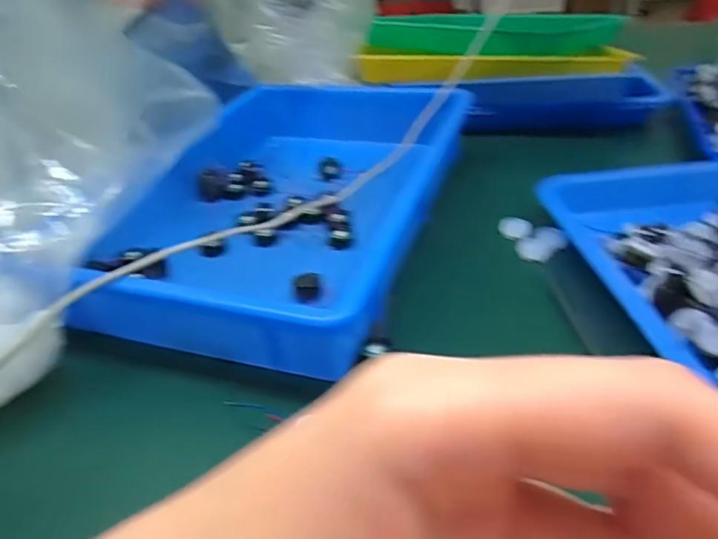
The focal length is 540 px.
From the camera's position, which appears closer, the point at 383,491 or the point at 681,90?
the point at 383,491

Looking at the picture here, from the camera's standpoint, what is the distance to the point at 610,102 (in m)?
0.630

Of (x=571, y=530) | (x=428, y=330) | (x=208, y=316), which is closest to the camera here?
(x=571, y=530)

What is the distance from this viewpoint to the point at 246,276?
43.7cm

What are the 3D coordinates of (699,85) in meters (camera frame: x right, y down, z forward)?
(0.375, -0.202, 0.599)

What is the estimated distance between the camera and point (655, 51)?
148.3cm

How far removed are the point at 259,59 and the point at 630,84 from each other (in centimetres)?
42.7

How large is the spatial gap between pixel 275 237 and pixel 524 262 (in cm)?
19.9

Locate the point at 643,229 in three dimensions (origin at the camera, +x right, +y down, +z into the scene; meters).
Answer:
(0.207, -0.029, 0.396)

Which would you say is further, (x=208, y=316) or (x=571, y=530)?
(x=208, y=316)

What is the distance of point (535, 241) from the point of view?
427 mm

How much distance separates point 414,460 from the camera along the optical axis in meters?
0.081

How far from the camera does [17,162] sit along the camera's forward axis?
393 mm

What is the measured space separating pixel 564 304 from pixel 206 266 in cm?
26.8

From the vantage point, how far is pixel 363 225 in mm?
448

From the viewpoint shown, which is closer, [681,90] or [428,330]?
[428,330]

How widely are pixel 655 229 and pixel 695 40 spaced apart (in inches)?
52.98

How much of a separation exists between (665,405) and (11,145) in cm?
44.2

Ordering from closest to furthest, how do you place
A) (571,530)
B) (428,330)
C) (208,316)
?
1. (571,530)
2. (428,330)
3. (208,316)

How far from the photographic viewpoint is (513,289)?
0.384m

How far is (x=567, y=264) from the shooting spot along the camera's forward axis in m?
0.404

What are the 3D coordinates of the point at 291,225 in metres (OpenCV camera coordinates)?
(-0.056, -0.037, 0.452)

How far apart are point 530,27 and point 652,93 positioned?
216mm
